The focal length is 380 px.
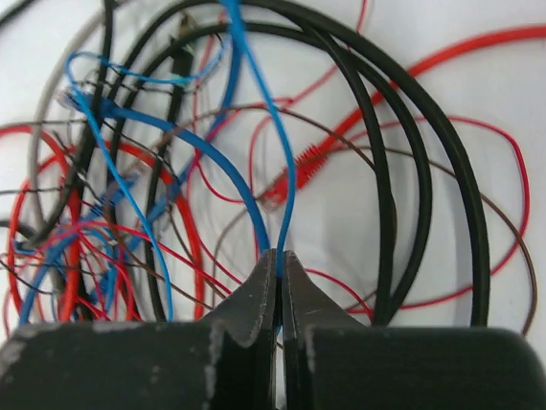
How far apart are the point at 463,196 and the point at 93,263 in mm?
225

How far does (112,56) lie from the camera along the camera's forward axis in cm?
26.8

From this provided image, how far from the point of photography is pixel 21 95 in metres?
0.311

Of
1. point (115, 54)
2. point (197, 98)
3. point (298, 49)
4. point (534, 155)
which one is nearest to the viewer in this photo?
point (534, 155)

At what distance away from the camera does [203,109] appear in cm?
23.1

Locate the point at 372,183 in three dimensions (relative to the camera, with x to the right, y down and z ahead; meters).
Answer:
(0.050, -0.011, 0.189)

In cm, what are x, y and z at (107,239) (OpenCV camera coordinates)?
(-10.6, 2.3, 24.2)

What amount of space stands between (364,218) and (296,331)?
12.7 cm

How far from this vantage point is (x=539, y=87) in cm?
16.0

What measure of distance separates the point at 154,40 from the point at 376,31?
0.142 metres

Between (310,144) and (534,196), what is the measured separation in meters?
0.107

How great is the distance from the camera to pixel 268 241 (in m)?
0.192

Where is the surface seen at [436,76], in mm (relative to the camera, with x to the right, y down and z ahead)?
(78, -62, 178)

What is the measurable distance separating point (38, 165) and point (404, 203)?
260mm

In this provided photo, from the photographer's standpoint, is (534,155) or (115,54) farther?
(115,54)

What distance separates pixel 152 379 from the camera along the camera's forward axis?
3.1 cm

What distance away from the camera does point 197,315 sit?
22.6 cm

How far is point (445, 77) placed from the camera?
0.578 feet

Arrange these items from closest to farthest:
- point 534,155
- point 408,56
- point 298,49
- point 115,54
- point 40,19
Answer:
point 534,155, point 408,56, point 298,49, point 115,54, point 40,19

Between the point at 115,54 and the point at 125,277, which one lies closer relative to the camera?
the point at 125,277

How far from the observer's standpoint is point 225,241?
22.1 centimetres

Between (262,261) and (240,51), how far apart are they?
0.145 m

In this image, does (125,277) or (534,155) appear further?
(125,277)
